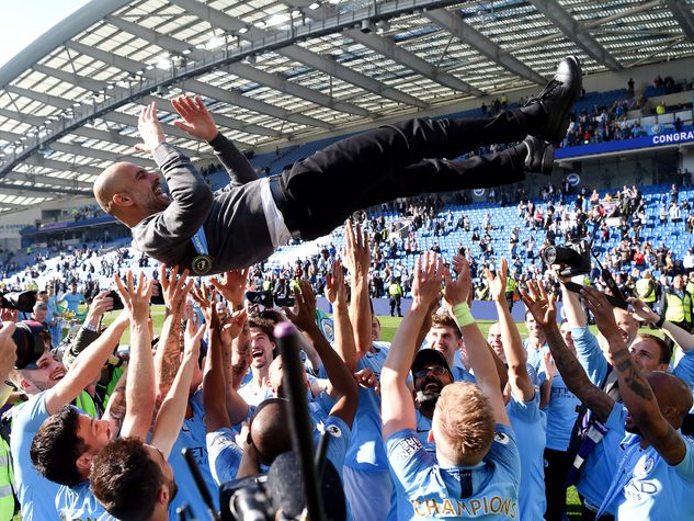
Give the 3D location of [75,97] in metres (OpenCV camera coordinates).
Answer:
(-12.91, -7.76, 30.35)

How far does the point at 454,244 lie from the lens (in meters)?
27.9

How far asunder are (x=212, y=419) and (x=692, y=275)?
54.4ft

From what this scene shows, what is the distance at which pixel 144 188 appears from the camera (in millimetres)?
3337

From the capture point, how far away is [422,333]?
122 inches

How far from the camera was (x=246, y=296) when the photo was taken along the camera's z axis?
418 cm

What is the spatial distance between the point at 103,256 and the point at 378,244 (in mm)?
22967

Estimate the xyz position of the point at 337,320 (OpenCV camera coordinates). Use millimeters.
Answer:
(-47, 286, 3066)

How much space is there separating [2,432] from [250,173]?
2171 millimetres

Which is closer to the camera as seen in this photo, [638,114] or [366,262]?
[366,262]

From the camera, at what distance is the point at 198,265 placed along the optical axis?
3.23 meters

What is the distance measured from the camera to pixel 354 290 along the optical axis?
10.4ft

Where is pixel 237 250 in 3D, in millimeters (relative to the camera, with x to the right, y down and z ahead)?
(-565, -51, 3315)

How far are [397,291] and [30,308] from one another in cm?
1852

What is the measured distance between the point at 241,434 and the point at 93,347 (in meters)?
0.74

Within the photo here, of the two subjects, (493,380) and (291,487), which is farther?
(493,380)

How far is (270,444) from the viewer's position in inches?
79.8

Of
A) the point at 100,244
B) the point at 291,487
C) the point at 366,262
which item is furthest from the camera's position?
the point at 100,244

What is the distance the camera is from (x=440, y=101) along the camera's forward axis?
35.4 meters

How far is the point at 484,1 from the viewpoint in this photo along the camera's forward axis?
67.1ft

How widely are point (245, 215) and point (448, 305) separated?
1148 mm

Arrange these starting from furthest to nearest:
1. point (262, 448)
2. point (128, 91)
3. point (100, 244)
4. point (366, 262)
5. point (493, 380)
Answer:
point (100, 244)
point (128, 91)
point (366, 262)
point (493, 380)
point (262, 448)
